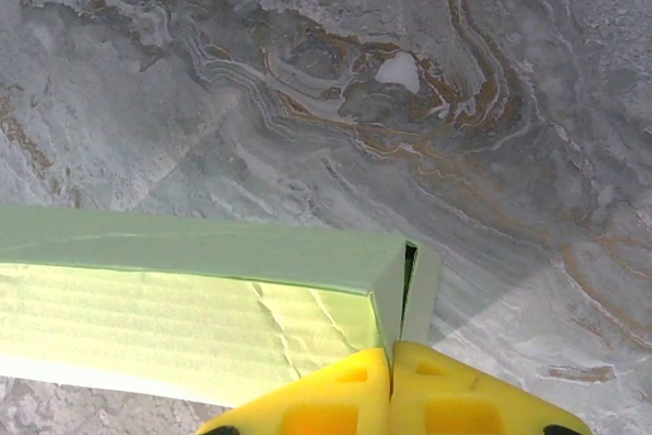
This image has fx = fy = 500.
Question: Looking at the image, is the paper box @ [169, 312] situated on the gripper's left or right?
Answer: left

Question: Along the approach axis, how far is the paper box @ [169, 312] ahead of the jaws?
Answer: 1.1 cm

